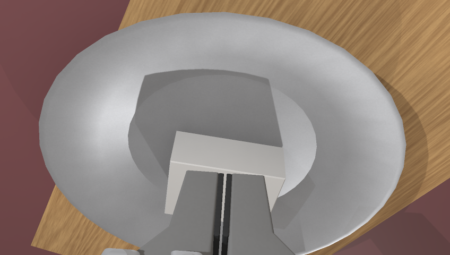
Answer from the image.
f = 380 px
Input: Which is closer, pixel (58, 13) or the plate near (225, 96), to the gripper fingertips?
Output: the plate
Input: How far should the hand move laterally to line up with pixel (389, 62) in metres? Roughly is fine.
Output: right 0.07m
Input: Can you tell me the distance from the gripper's fingers to the block in metres? Roughly is fine.
Output: ~0.08m
Input: tool tip to pixel (27, 62), distance please
Answer in metres. Roughly is fine.
Output: ~0.13m
